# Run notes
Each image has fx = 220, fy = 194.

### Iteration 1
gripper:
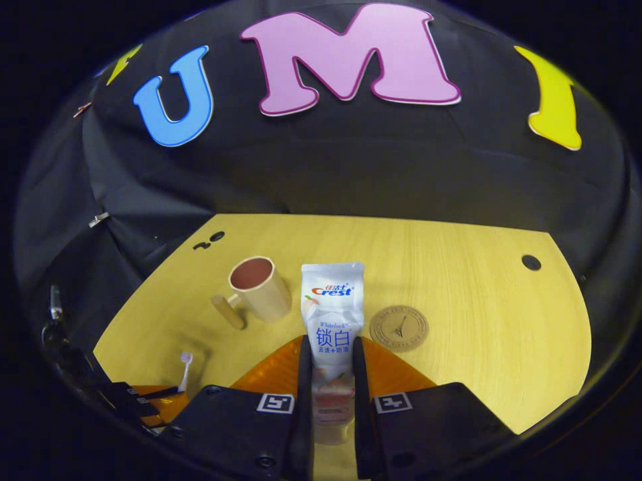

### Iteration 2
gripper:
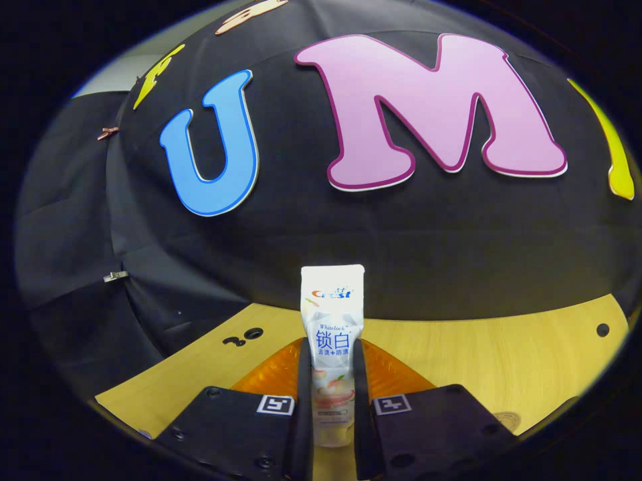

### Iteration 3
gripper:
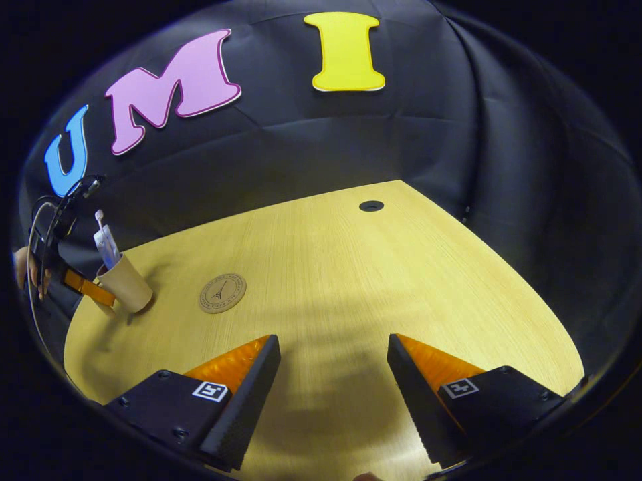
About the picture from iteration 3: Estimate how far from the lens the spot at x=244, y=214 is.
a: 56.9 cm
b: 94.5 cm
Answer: a
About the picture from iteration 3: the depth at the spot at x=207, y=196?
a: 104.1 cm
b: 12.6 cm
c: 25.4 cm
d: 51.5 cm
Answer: d
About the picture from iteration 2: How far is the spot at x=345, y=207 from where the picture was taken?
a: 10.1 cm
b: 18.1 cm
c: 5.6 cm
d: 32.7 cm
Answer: d
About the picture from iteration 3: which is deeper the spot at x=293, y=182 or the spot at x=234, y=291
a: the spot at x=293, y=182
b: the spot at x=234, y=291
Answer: a
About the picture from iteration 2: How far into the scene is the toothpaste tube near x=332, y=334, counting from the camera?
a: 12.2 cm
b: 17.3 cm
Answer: a
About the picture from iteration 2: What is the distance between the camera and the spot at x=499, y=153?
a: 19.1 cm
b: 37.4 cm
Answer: a
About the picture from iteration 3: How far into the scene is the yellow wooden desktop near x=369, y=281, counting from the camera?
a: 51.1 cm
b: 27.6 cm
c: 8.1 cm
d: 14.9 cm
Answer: b
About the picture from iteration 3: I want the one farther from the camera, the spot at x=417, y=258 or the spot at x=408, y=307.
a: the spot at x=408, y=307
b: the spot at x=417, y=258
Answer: b
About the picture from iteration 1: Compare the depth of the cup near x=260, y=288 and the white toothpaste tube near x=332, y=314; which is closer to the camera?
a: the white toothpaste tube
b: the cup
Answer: a
